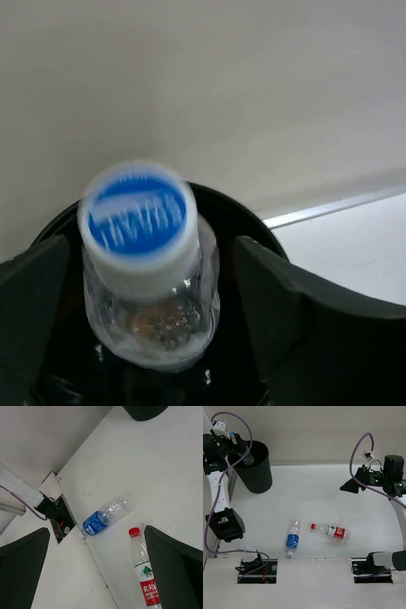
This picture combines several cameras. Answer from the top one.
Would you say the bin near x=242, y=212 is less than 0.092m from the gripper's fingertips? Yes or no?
No
